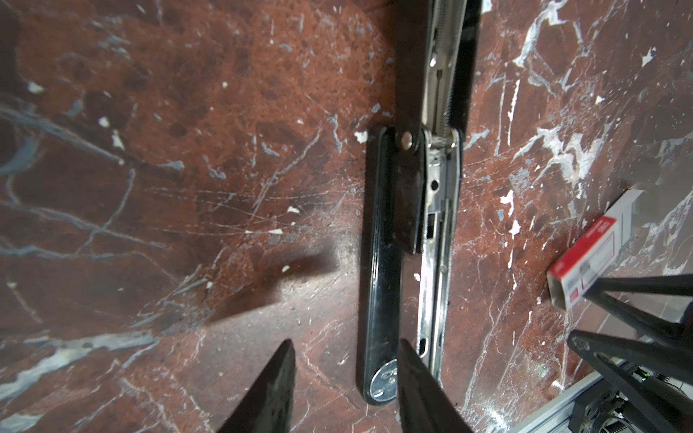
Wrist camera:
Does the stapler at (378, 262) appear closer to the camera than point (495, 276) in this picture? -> Yep
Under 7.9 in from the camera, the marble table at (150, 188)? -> Yep
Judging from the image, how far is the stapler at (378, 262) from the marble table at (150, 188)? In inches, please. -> 3.8
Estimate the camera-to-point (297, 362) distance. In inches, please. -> 5.0
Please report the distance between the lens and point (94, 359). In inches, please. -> 3.6
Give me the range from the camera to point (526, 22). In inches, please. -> 4.8
